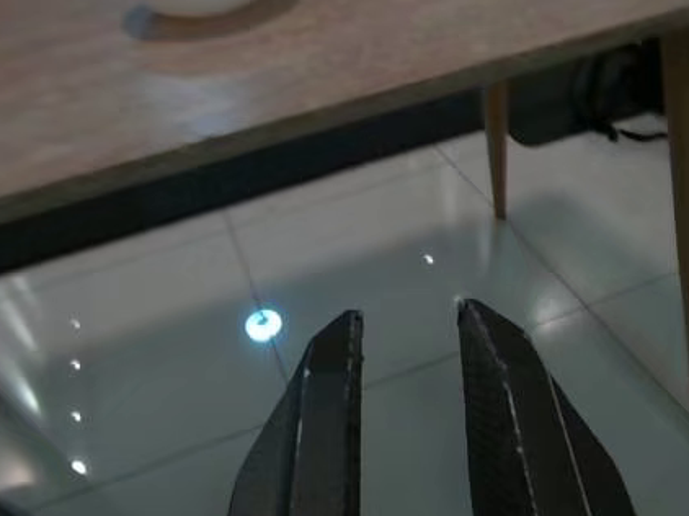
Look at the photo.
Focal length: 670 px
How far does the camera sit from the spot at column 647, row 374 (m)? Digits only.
1.130
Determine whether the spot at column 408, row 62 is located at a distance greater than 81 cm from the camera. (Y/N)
N
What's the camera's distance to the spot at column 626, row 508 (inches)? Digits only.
2.7
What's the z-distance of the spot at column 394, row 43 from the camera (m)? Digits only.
0.534
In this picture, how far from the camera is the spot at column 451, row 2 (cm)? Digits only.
59.5
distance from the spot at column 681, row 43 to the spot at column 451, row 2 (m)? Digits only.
0.238
